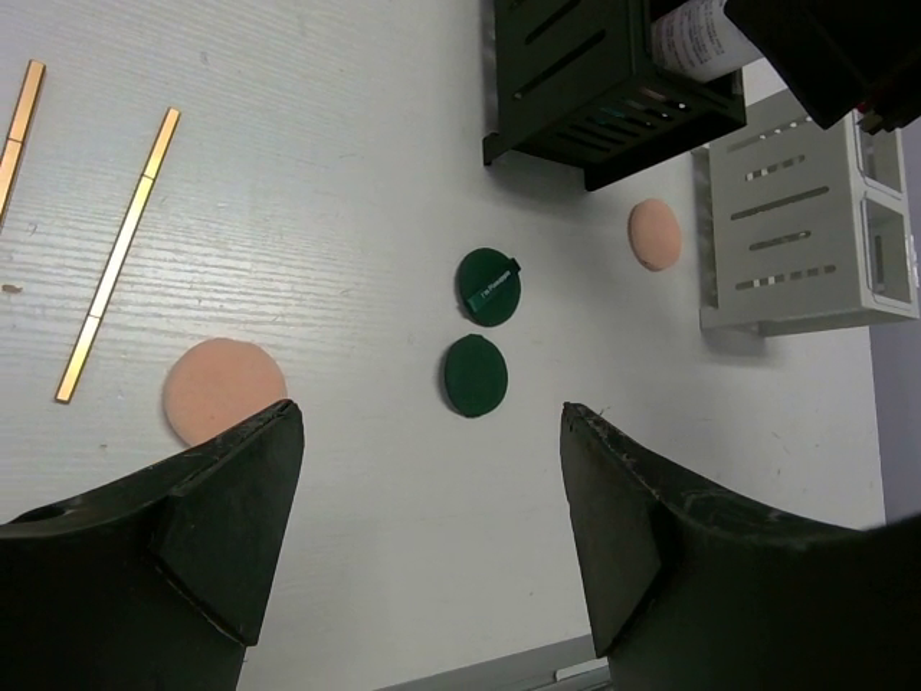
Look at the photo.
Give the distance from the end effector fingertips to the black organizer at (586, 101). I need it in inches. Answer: 9.6 inches
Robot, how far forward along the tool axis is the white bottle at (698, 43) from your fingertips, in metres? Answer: 0.242 metres
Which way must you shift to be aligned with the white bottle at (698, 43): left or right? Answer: right
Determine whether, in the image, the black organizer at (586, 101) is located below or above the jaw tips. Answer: above
